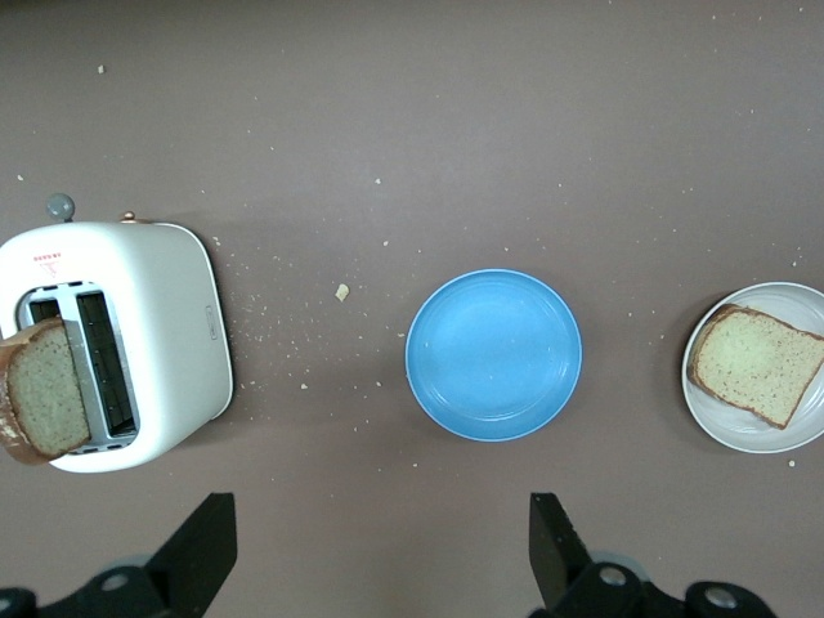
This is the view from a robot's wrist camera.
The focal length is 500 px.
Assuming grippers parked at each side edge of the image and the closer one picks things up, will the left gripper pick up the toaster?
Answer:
Yes
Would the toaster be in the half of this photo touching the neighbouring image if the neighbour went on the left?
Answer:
Yes
